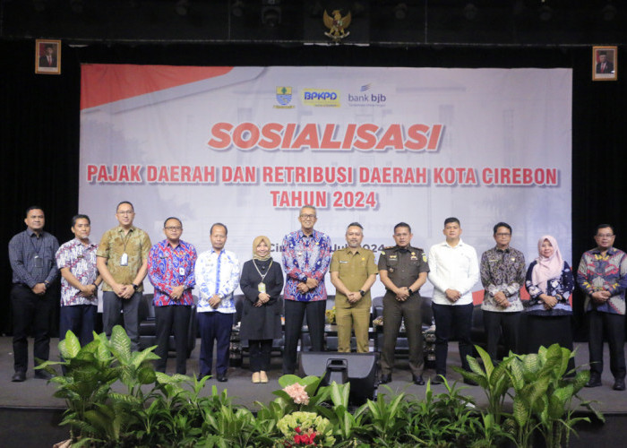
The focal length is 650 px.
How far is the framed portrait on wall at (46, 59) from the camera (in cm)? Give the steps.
Edge pixels: (48, 39), (48, 74)
Physical size: about 35.5 cm
Size in the image = 74 - 39 = 35 px
Distance = focal length * physical size / size in the image = 650 * 35.5 / 35 = 659.3 cm
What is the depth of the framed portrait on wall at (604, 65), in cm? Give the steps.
Edge pixels: (604, 46), (604, 80)
Physical size: about 35.0 cm
Size in the image = 80 - 46 = 34 px
Distance = focal length * physical size / size in the image = 650 * 35.0 / 34 = 669.1 cm
